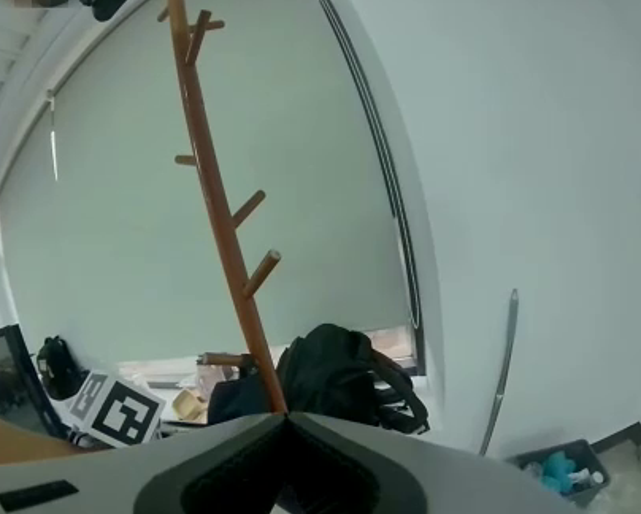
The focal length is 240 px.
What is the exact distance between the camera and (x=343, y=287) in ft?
2.587

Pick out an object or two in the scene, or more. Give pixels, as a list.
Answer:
- rack (219, 199)

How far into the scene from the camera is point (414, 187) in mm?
577

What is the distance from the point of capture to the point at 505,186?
48.4cm

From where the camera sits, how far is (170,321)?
0.898 metres

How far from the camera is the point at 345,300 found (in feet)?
2.605

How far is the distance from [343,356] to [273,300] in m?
0.342

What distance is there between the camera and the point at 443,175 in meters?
0.505

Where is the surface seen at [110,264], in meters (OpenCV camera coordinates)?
(-0.998, 0.004, 0.906)

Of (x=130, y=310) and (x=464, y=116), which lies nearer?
(x=464, y=116)

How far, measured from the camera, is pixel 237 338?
34.07 inches

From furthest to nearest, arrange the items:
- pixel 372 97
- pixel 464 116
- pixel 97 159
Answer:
pixel 97 159
pixel 372 97
pixel 464 116

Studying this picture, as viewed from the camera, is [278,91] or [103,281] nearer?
[278,91]

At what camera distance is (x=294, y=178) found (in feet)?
2.502

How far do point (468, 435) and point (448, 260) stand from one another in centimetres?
57.2

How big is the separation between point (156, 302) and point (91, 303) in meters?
0.546

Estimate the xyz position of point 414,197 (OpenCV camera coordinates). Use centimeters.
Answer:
(24.0, -15.4, 59.8)

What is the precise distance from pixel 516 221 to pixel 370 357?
1.611ft
